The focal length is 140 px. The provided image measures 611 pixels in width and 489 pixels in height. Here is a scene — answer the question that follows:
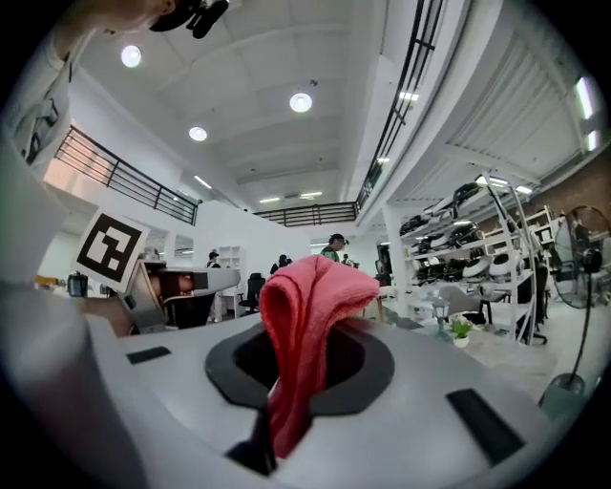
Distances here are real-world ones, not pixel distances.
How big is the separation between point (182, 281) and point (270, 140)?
6.063 meters

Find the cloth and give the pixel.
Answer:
(303, 321)

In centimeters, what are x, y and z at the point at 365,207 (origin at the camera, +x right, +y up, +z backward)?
(163.6, 87.1, -378.8)

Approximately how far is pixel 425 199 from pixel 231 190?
7.993m

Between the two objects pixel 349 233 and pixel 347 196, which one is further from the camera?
pixel 347 196

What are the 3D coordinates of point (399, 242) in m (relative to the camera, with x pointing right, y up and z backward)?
(1.805, -0.061, -2.501)

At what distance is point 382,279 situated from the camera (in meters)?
2.041

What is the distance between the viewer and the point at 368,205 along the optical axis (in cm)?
352.5

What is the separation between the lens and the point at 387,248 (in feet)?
22.826

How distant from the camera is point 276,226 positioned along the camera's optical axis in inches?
151.70

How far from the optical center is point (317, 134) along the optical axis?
4.629 metres

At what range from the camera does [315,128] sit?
4.392 meters

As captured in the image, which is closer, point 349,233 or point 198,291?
point 198,291

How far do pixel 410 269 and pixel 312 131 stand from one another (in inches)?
207.69

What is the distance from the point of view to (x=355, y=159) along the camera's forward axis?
15.253 ft

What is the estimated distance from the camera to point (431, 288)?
1823 millimetres

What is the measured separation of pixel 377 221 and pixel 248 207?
7251mm

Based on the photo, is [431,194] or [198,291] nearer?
[198,291]
